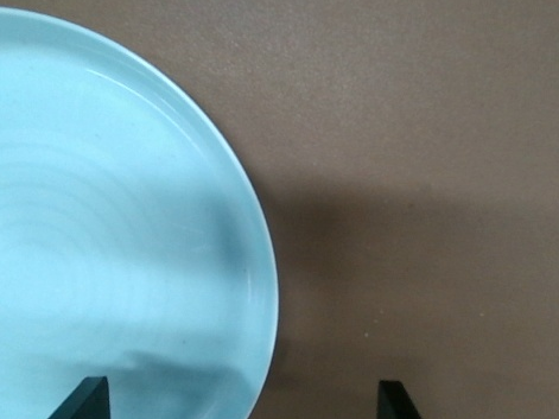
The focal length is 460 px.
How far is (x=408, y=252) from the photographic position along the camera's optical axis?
0.538 ft

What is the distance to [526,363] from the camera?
0.169 m

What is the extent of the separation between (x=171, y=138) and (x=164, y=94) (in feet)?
0.048

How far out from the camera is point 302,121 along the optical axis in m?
0.159

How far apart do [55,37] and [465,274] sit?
0.532 ft

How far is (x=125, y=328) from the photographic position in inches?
6.72

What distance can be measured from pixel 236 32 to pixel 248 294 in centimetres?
9.1

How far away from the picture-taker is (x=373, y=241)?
16.4 cm

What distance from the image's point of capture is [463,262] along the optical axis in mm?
164

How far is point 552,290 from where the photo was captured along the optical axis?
0.164 metres

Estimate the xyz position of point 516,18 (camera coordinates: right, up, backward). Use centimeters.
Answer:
(7.8, 6.3, -15.2)

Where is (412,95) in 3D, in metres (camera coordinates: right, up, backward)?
(0.045, 0.038, -0.156)

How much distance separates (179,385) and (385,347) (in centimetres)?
7.9

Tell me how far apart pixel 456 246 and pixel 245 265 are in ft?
0.248

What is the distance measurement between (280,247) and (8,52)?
0.114 m

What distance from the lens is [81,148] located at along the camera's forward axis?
162 mm

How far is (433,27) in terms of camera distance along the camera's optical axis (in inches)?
6.02

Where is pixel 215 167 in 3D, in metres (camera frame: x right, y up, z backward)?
(-0.022, 0.014, -0.159)
